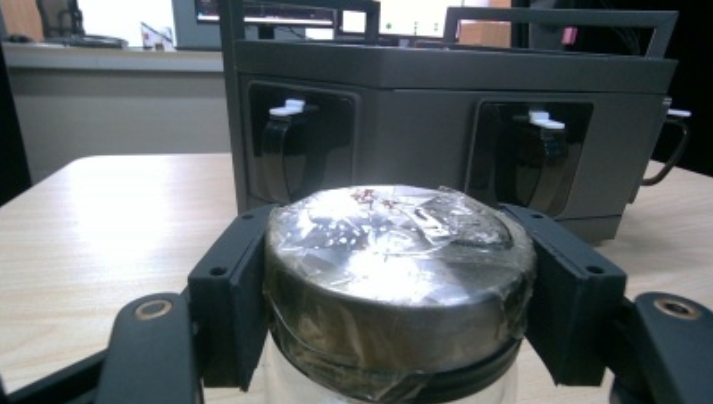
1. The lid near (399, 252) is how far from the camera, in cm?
7.5 cm
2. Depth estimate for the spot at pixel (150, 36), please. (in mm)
1578 mm
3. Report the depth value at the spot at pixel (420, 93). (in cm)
18.7 cm
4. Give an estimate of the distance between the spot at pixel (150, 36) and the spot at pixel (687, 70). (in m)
1.954 m
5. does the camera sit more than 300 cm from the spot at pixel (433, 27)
No
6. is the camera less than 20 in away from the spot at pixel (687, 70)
No
